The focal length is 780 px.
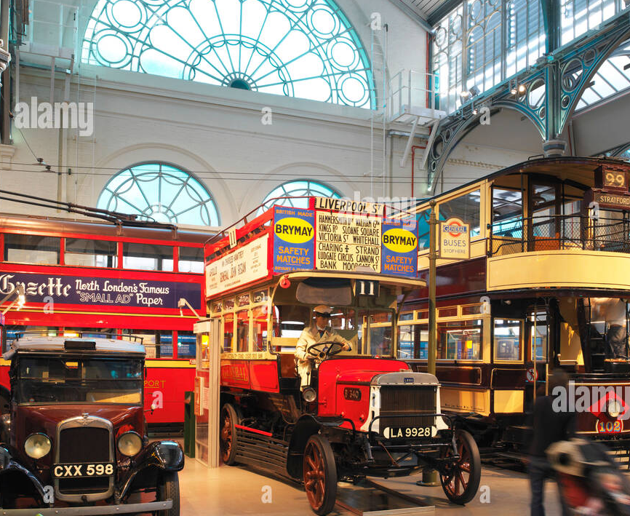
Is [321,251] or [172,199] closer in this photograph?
[321,251]

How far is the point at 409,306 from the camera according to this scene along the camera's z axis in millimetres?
15603

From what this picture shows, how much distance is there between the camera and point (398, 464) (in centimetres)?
917

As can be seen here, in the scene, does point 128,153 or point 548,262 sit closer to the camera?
point 548,262

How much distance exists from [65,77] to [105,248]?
28.0 ft

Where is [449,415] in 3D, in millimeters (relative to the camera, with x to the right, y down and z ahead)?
(1677, 1972, 9633)

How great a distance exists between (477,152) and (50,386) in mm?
22161

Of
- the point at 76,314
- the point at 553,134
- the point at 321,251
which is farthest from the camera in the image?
the point at 553,134

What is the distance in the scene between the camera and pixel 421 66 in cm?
2808

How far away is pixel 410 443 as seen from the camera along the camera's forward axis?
30.0 ft

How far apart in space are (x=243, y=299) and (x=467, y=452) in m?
4.89

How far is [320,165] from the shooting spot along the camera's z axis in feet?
85.7

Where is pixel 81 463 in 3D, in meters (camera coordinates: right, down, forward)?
(-2.20, 1.95, 7.59)

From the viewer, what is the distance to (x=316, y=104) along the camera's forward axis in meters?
26.0

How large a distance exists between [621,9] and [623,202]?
915 centimetres

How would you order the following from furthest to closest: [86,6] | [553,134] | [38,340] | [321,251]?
[86,6], [553,134], [321,251], [38,340]

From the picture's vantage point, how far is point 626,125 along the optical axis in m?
24.3

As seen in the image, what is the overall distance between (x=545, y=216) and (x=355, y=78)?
15349 millimetres

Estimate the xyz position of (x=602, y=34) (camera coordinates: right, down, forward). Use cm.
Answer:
(680, -529, 1784)

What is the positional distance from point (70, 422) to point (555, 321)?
7.72 metres

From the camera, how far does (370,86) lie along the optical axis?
2741 cm

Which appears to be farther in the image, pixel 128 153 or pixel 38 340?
pixel 128 153

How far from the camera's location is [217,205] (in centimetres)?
2451
